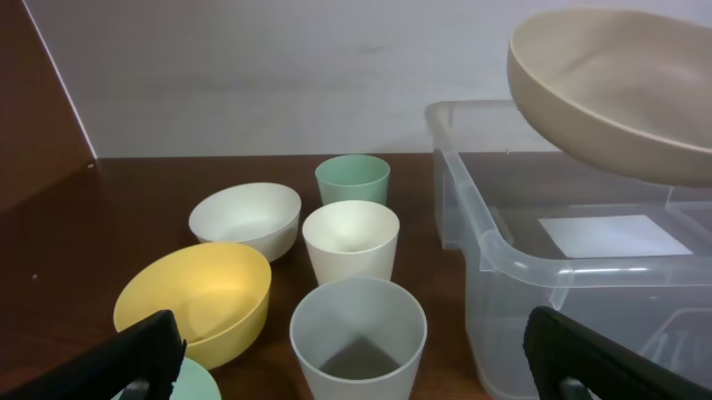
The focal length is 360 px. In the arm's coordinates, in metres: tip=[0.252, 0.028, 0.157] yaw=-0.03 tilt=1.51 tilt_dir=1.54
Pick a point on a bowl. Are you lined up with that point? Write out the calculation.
Bowl: pixel (612, 95)
Spot straight below the gripper: below the image
Offset right in the image ≈ 0.219 m
Offset up in the image ≈ 0.245 m
Image right, in the arm's axes = (cos(yaw), sin(yaw)) = (cos(-0.03), sin(-0.03)) = (1.000, -0.030)
Image up, in the arm's axes = (-sin(yaw), cos(yaw)) = (0.030, 1.000)
Move = offset right × image right + offset up × image up = 0.219 × (1.000, -0.030) + 0.245 × (0.030, 1.000) = (0.226, 0.238) m
Goal = tip + move = (0.252, 0.028) + (0.226, 0.238) = (0.478, 0.266) m
Length of the move = √(0.226² + 0.238²) = 0.328 m
Lined up (within 0.02 m)? 0.328 ≥ 0.02, so no
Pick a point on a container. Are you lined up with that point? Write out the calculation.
Container: pixel (488, 250)
Spot straight below the gripper: below the image
Offset right in the image ≈ 0.069 m
Offset up in the image ≈ 0.087 m
Image right, in the arm's axes = (cos(yaw), sin(yaw)) = (cos(-0.03), sin(-0.03)) = (1.000, -0.030)
Image up, in the arm's axes = (-sin(yaw), cos(yaw)) = (0.030, 1.000)
Move = offset right × image right + offset up × image up = 0.069 × (1.000, -0.030) + 0.087 × (0.030, 1.000) = (0.072, 0.085) m
Goal = tip + move = (0.252, 0.028) + (0.072, 0.085) = (0.324, 0.113) m
Length of the move = √(0.072² + 0.085²) = 0.111 m
Lined up (within 0.02 m)? 0.111 ≥ 0.02, so no
